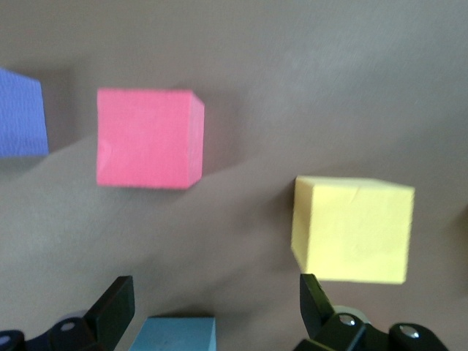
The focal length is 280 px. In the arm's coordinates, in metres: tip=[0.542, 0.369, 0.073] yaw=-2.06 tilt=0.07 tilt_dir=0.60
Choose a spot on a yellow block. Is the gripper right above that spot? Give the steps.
Yellow block: at (352, 223)
Where the gripper would land: (227, 240)
Gap right in the picture ≈ 0.083 m
Gap up in the picture ≈ 0.029 m
Picture right, in the arm's axes = (cos(yaw), sin(yaw)) = (cos(-2.06), sin(-2.06)) = (-0.470, -0.883)
Picture up, in the arm's axes = (-sin(yaw), cos(yaw)) = (0.883, -0.470)
Move = gap right · picture right + gap up · picture up = 0.083 · (-0.470, -0.883) + 0.029 · (0.883, -0.470) = (-0.013, -0.087) m
New position = tip + move = (0.542, 0.369) + (-0.013, -0.087) = (0.529, 0.282) m
Length of the move = √((-0.013)² + (-0.087)²) = 0.088 m
Lined up (within 0.02 m)? 0.088 ≥ 0.02, so no
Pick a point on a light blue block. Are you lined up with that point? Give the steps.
Light blue block: at (164, 333)
Where the gripper would land: (227, 240)
Gap right in the picture ≈ -0.051 m
Gap up in the picture ≈ -0.072 m
Picture right, in the arm's axes = (cos(yaw), sin(yaw)) = (cos(-2.06), sin(-2.06)) = (-0.470, -0.883)
Picture up, in the arm's axes = (-sin(yaw), cos(yaw)) = (0.883, -0.470)
Move = gap right · picture right + gap up · picture up = -0.051 · (-0.470, -0.883) + (-0.072) · (0.883, -0.470) = (-0.040, 0.079) m
New position = tip + move = (0.542, 0.369) + (-0.040, 0.079) = (0.502, 0.448) m
Length of the move = √((-0.040)² + 0.079²) = 0.089 m
Lined up (within 0.02 m)? 0.089 ≥ 0.02, so no
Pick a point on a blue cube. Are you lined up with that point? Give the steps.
Blue cube: at (23, 134)
Where the gripper would land: (227, 240)
Gap right in the picture ≈ -0.151 m
Gap up in the picture ≈ 0.088 m
Picture right, in the arm's axes = (cos(yaw), sin(yaw)) = (cos(-2.06), sin(-2.06)) = (-0.470, -0.883)
Picture up, in the arm's axes = (-sin(yaw), cos(yaw)) = (0.883, -0.470)
Move = gap right · picture right + gap up · picture up = -0.151 · (-0.470, -0.883) + 0.088 · (0.883, -0.470) = (0.149, 0.092) m
New position = tip + move = (0.542, 0.369) + (0.149, 0.092) = (0.691, 0.461) m
Length of the move = √(0.149² + 0.092²) = 0.175 m
Lined up (within 0.02 m)? 0.175 ≥ 0.02, so no
